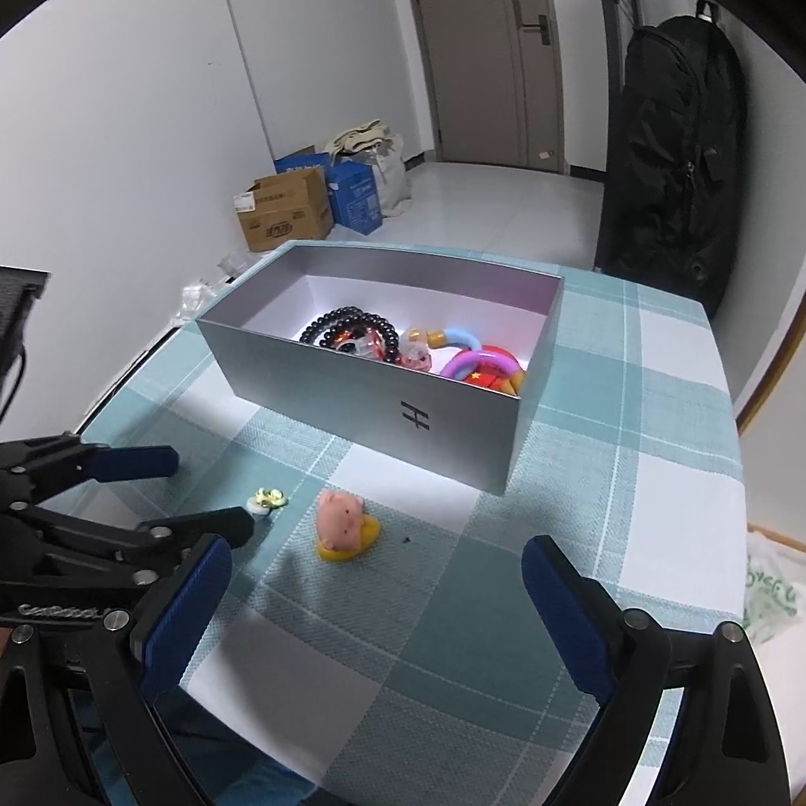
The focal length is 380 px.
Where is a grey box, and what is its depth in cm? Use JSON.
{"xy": [464, 432], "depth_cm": 14.6}
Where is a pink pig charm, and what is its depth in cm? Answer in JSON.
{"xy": [346, 532], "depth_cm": 14.8}
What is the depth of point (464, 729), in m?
0.105
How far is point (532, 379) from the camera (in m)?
0.143
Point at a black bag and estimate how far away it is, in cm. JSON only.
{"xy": [671, 211], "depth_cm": 27.1}
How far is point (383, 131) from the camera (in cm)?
111.9
